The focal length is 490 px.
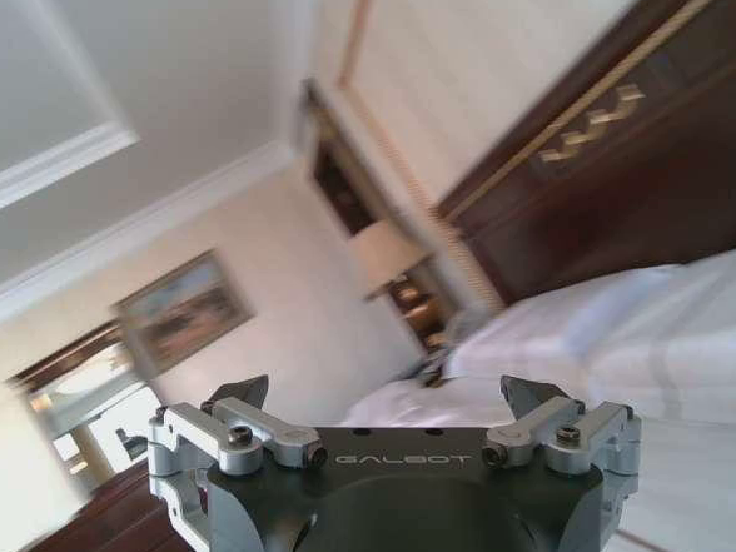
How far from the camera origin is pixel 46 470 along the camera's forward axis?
10.564ft

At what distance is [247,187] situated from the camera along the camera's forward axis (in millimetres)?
3917

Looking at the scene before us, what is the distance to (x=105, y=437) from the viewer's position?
11.000ft

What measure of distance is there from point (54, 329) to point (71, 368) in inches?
12.36

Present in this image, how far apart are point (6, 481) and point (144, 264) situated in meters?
1.666

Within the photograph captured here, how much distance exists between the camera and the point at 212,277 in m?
3.696

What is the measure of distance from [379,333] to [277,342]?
0.787 metres

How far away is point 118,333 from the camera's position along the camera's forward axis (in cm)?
347.3

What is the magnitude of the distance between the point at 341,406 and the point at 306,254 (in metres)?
1.203

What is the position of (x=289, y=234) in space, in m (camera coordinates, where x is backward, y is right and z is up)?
(-3.930, -0.627, 0.333)

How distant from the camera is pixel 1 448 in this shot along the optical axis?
10.555 ft

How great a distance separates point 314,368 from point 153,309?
1.268 meters

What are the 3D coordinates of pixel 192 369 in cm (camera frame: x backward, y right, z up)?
(-355.0, -127.9, -68.2)

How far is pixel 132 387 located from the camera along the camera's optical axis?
3.396 metres

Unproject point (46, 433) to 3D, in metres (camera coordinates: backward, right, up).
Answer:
(-3.286, -2.183, -1.073)

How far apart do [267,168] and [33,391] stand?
2318mm

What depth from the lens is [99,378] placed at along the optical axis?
3.394 m

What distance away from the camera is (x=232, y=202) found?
12.717ft
